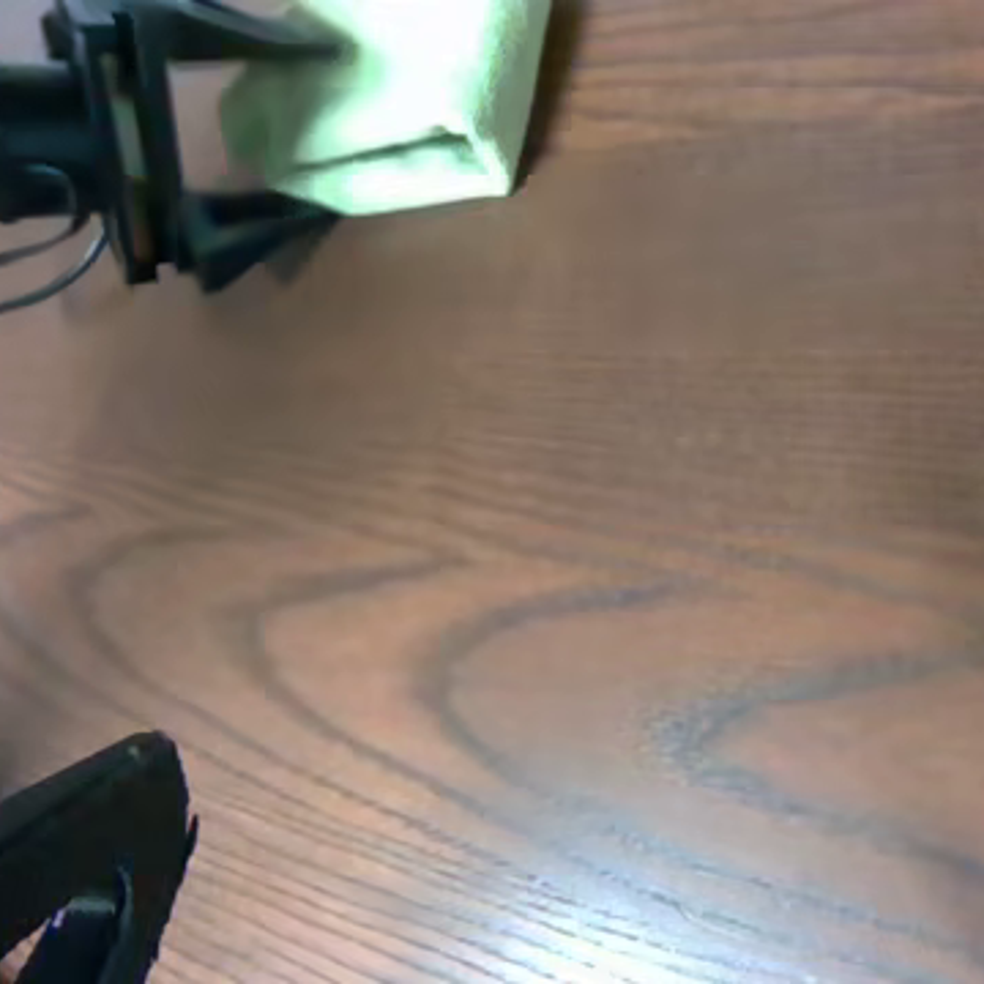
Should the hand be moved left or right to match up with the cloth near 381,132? left
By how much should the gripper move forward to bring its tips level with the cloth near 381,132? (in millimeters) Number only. 319
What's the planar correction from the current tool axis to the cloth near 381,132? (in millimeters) left 95 / up 54
